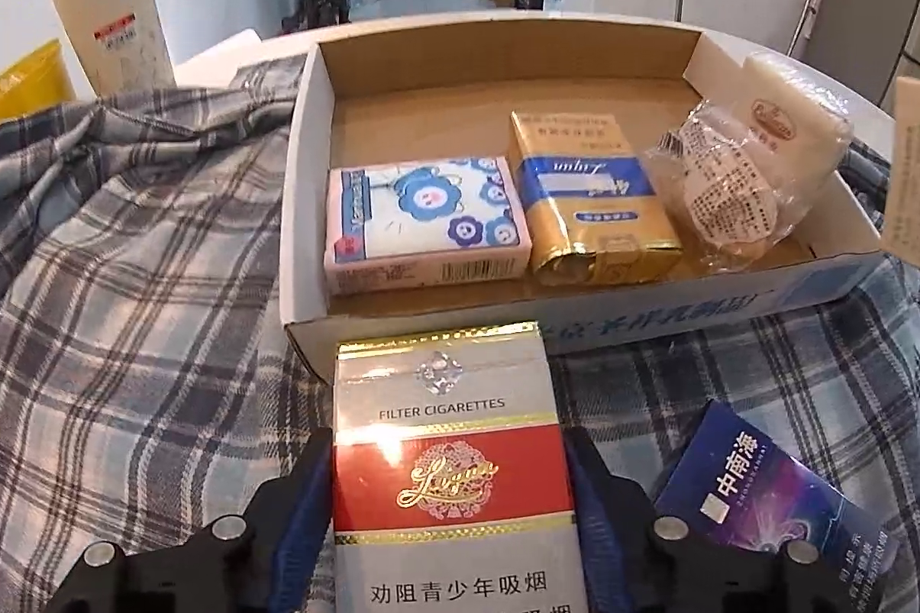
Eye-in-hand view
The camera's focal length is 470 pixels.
If you subtract the horizontal image position of the flowered tissue pack at column 422, row 224 from that of the white wrapped bar, measured from the left edge, is the result positive?
[A] yes
[B] no
Answer: A
If a cord tied at the lens exactly reached the red-and-white cigarette pack at column 450, row 487, would it be too short for the flowered tissue pack at column 422, row 224?
[A] yes
[B] no
Answer: A
To push the flowered tissue pack at column 422, row 224 closer to the gold-and-blue pack at column 592, row 201, which way in the camera image should the gripper shove it, right or left?
[A] right
[B] left
Answer: A
Which has less clearance from the photo's bottom edge, the red-and-white cigarette pack at column 450, row 487 or the wrapped snack?
[A] the red-and-white cigarette pack
[B] the wrapped snack
Answer: A
Suppose the picture is reflected across a vertical line. Would the blue-purple cigarette pack at column 778, row 495 then sit to the right or left of the red-and-white cigarette pack at column 450, row 487?
[A] left
[B] right
Answer: A
